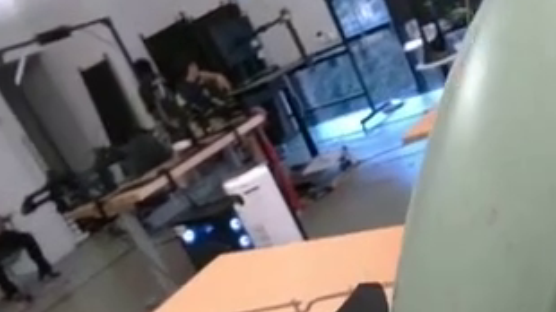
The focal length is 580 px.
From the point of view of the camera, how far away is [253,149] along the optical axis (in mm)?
4130

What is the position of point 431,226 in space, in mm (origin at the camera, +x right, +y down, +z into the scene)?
(19, 9, 69)

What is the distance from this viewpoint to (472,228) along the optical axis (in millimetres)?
64

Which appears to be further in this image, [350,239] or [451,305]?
[350,239]

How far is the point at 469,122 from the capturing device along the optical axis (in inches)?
2.64

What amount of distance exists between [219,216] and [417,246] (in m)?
3.451

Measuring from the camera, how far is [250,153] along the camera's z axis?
13.568 ft

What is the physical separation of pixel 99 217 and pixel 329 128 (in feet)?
7.582

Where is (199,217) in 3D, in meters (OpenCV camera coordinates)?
(-0.461, 0.381, 3.596)

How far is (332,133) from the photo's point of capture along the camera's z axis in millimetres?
5338

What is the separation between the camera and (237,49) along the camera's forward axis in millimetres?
4951

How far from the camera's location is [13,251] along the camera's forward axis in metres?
4.643

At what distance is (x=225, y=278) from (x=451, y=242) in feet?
4.416

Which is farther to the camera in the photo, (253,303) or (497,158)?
(253,303)

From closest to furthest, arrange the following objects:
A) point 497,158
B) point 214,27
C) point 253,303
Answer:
1. point 497,158
2. point 253,303
3. point 214,27

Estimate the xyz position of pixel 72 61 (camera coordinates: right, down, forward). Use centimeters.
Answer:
(-129.4, -59.0, 397.8)

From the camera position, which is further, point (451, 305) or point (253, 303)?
point (253, 303)

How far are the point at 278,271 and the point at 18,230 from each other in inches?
155.87

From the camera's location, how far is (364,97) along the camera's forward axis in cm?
522.2

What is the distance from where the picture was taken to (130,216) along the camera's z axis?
373.6cm

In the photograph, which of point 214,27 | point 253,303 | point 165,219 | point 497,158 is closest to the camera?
point 497,158

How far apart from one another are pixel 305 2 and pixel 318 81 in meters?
0.687

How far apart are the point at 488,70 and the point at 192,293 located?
1.380 meters
